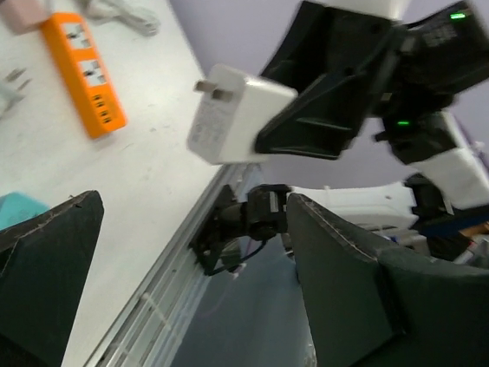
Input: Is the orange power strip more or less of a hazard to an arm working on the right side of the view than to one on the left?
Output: less
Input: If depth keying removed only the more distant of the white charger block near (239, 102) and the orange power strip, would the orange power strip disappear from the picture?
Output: yes
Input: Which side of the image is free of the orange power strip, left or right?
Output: right
